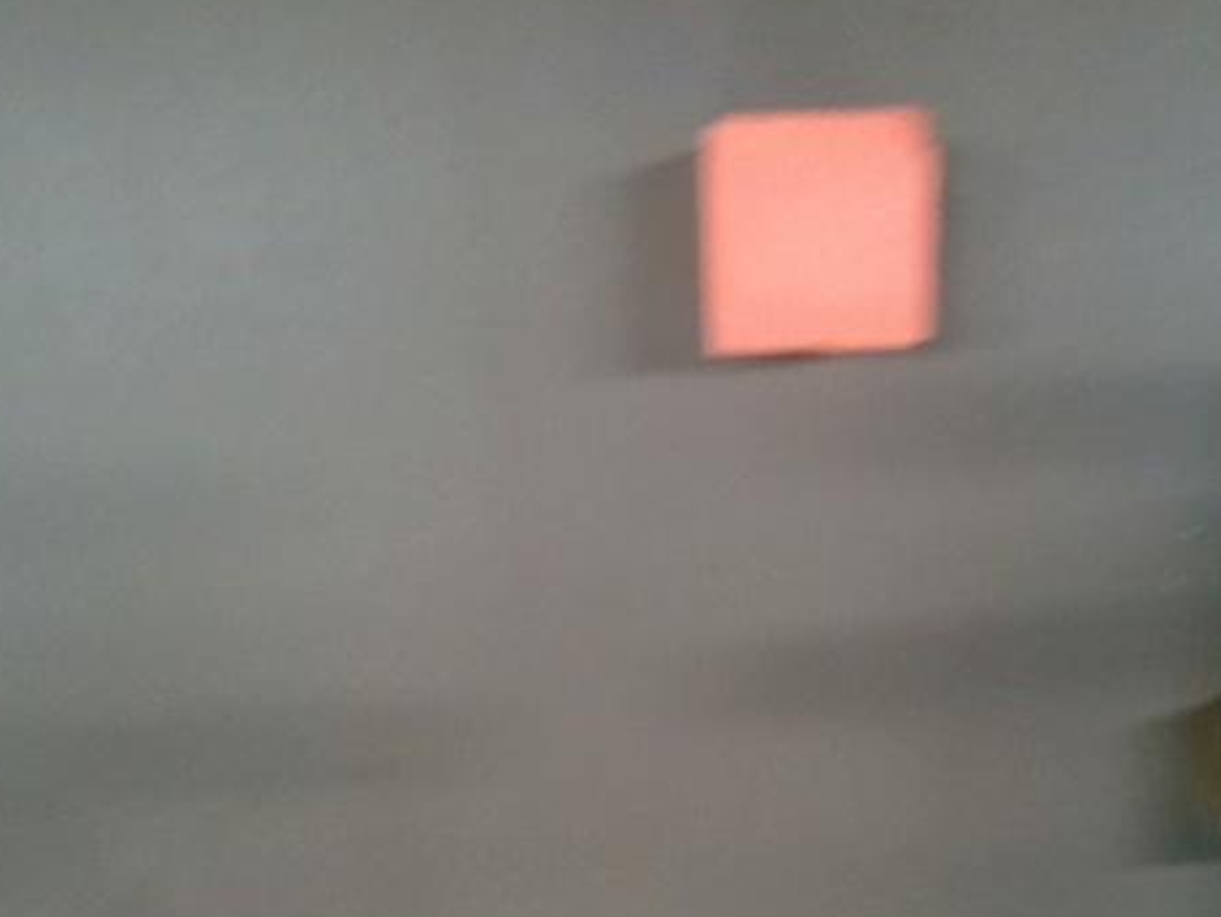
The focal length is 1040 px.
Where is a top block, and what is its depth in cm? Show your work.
Pixel: (818, 203)
Opposite edges: (819, 112), (824, 352)
Span in the image = √((824 − 819)² + (352 − 112)²) = 240 px
True span ≈ 6.3 cm
Depth = focal length × true span ÷ span in the image = 1040 × 6.3 ÷ 240 = 27.3 cm
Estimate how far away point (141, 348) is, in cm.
35.0
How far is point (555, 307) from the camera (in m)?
0.348
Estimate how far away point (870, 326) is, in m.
0.293
